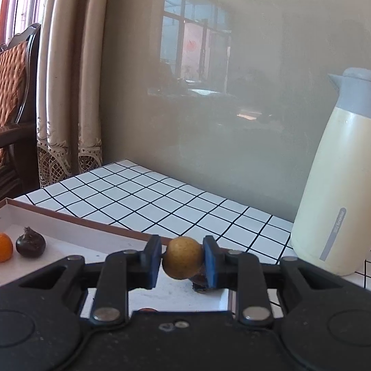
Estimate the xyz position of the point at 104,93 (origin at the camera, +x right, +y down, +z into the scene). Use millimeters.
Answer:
(-225, -257, 650)

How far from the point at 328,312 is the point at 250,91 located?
17.39 inches

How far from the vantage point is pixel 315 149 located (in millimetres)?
397

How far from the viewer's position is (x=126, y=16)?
1.753 feet

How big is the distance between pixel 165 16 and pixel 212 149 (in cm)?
32.3

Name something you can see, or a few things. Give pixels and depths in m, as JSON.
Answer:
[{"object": "box", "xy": [75, 222], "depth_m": 0.307}, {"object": "yellow-brown round fruit", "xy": [183, 257], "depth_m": 0.124}, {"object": "dark fruit", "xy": [31, 242], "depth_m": 0.276}, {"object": "cream thermos jug", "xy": [359, 174], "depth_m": 0.250}, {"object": "checked tablecloth", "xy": [188, 202], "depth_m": 0.470}]

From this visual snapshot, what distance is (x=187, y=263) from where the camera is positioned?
4.84 inches

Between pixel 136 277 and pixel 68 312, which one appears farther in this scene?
pixel 136 277

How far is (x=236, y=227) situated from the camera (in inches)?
16.02

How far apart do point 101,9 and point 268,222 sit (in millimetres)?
610

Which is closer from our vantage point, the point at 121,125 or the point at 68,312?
the point at 68,312

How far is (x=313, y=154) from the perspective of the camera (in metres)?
0.402

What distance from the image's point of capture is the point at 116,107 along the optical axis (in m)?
0.635

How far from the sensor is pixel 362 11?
0.877 feet

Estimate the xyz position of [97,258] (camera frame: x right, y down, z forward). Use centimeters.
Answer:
(-11.1, 9.4, 30.1)

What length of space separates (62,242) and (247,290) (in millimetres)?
316

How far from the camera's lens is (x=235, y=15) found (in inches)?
15.73

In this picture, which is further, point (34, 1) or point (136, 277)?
point (34, 1)
